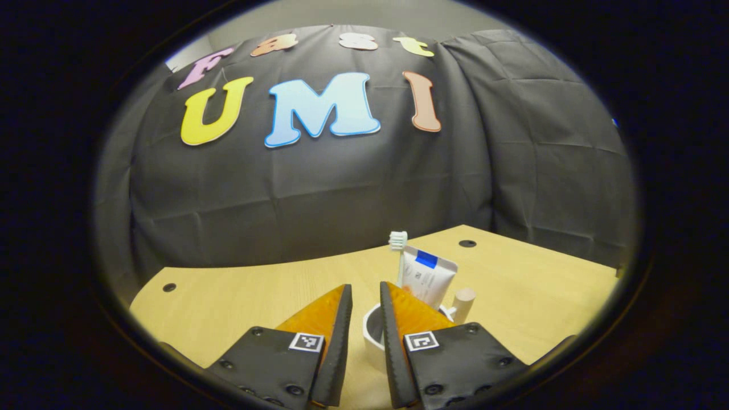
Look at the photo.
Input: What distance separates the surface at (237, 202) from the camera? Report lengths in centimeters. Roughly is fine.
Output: Around 50 centimetres.
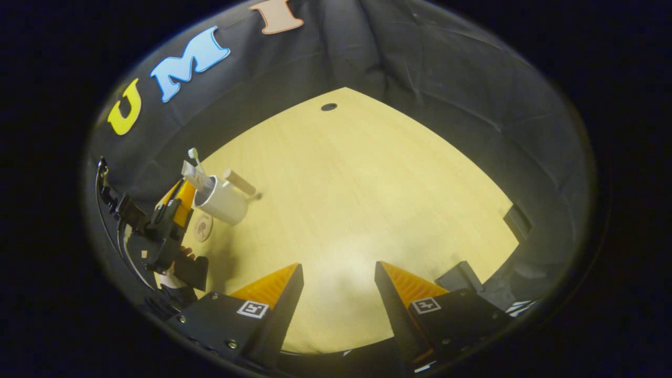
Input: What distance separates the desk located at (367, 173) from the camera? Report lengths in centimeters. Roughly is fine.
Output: Around 30 centimetres.
